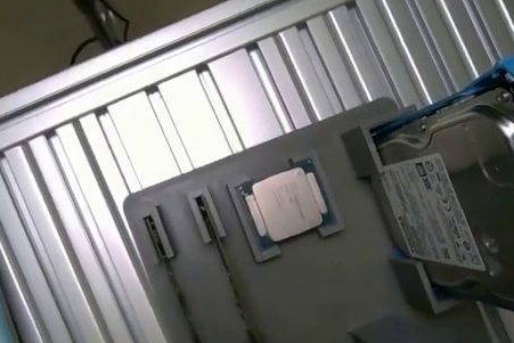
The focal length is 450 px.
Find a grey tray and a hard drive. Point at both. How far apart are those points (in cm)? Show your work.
Grey tray: pixel (314, 305), depth: about 31.1 cm
Hard drive: pixel (462, 203), depth: about 21.4 cm
Difference in the image plane: about 8.6 cm
Depth difference = 31.1 - 21.4 = 9.7 cm
Total distance = sqrt(difference in the image plane^2 + depth difference^2) = sqrt(8.6^2 + 9.7^2) = 13.0 cm
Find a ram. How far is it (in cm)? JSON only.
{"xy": [236, 303], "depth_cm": 31.0}
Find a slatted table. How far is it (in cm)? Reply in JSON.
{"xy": [177, 112], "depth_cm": 32.5}
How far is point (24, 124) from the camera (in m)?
0.32
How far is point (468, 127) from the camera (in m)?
0.19
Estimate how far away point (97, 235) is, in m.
0.32
